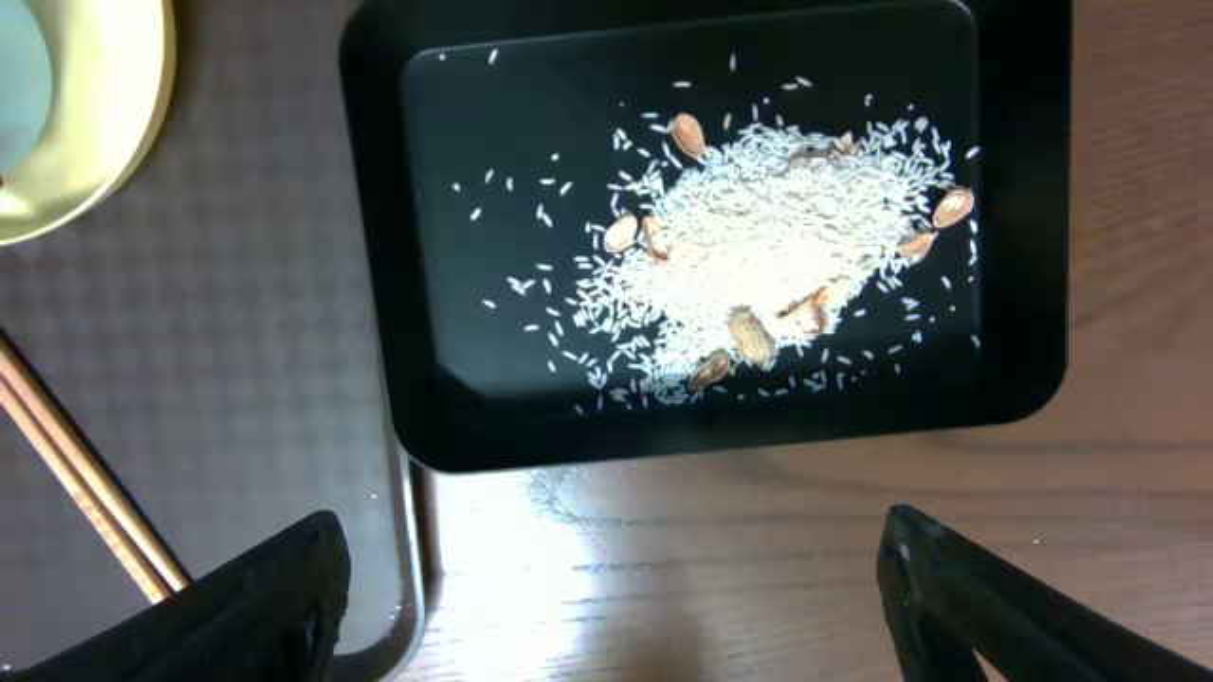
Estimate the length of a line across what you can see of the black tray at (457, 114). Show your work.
Actual size ~ 27.4 cm
Opposite edges: (368, 235), (1066, 235)
Apparent size = 1066 - 368 = 698 px
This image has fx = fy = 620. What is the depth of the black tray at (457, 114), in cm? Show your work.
Distance from the camera = focal length * actual size / apparent size = 620 * 27.4 / 698 = 24.3 cm
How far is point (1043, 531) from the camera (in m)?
0.298
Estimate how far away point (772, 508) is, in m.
0.296
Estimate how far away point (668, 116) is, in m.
0.266
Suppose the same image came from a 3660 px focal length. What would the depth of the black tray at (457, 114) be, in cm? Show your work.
Distance from the camera = focal length * actual size / apparent size = 3660 * 27.4 / 698 = 143.7 cm
